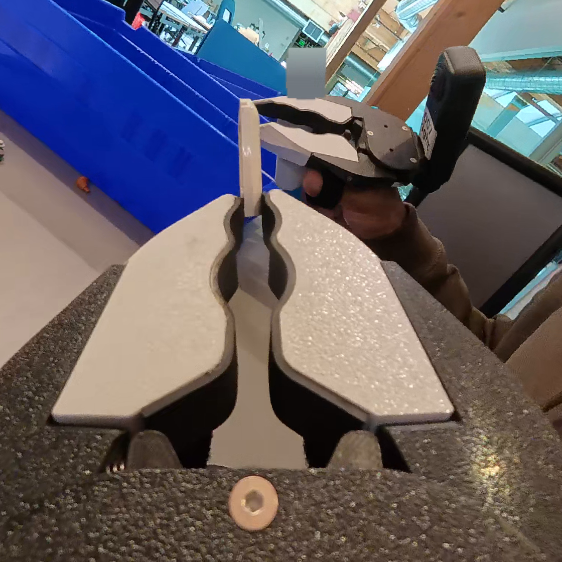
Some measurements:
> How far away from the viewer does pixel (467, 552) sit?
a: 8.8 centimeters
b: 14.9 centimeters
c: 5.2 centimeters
c
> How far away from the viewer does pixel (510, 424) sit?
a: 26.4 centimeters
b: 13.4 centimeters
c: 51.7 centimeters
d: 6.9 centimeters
d
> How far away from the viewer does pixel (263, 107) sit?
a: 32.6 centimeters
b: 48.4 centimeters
a
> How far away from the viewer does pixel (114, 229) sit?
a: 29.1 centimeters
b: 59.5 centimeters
a
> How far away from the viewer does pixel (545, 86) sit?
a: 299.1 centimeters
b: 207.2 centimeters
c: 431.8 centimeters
c
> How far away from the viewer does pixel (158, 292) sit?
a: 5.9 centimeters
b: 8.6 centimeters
b
